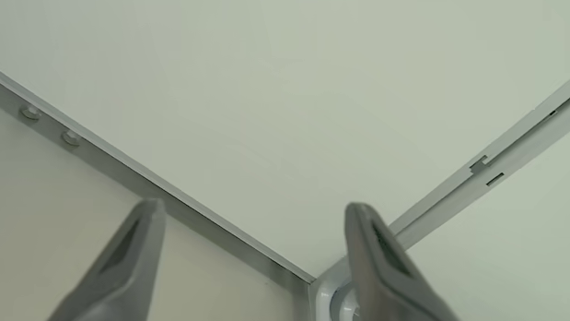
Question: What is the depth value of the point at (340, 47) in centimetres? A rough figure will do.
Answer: 73

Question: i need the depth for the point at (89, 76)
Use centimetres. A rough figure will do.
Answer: 73

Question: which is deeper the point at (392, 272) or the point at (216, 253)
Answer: point at (216, 253)

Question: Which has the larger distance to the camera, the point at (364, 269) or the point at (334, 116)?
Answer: point at (334, 116)

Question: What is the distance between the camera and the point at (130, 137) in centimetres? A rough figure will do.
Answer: 80

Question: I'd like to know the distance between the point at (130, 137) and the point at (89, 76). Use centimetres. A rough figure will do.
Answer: 13

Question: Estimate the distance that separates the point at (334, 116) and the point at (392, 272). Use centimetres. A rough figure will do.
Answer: 71

